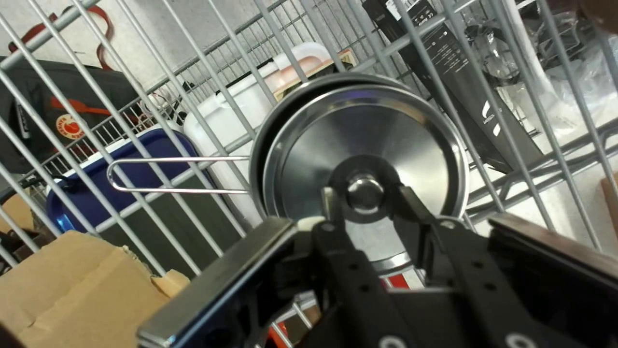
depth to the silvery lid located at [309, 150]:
18 centimetres.
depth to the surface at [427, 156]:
18 centimetres.
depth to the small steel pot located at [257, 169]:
18 centimetres.
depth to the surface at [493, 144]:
67 centimetres.
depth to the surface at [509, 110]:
66 centimetres.
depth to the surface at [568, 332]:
10 centimetres.
